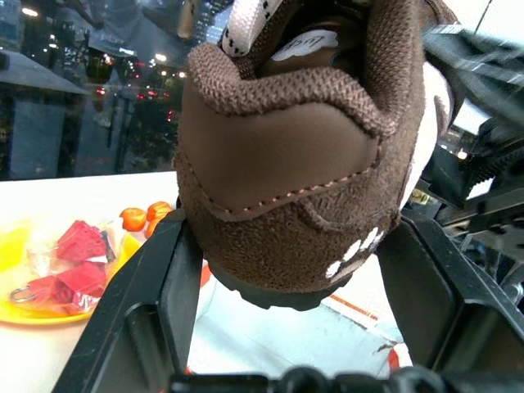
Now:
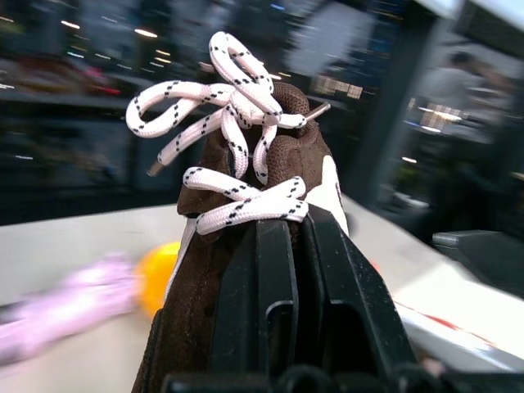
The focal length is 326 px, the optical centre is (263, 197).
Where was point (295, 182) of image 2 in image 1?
moved
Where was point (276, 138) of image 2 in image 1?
moved
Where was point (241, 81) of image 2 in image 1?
moved
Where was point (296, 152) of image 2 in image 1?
moved
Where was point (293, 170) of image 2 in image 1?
moved
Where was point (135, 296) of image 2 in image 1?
out of view
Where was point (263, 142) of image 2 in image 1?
moved
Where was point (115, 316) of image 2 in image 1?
out of view
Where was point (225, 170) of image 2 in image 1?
moved
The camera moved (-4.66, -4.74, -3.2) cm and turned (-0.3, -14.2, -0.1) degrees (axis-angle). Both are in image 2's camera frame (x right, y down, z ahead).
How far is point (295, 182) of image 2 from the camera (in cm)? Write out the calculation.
Match in image 1: it moved, so can't triangulate
Depth by eye ≈ 8.8 cm
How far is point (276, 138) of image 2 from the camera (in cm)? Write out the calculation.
Match in image 1: it moved, so can't triangulate
Depth by eye ≈ 9.7 cm
